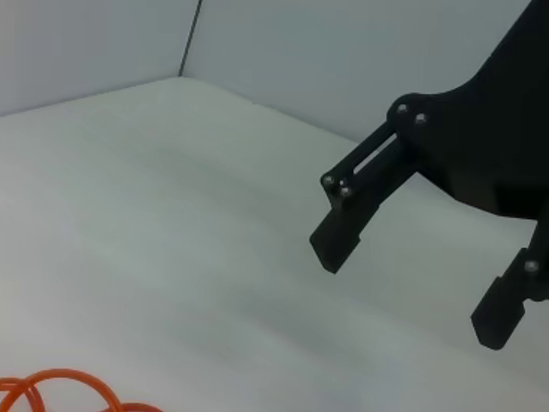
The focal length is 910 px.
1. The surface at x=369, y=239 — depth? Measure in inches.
25.7
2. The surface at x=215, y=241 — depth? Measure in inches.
22.6
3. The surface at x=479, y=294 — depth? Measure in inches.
24.5
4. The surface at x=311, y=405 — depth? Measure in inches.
17.2
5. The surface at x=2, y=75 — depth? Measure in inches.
25.0
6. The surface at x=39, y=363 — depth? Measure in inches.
15.8
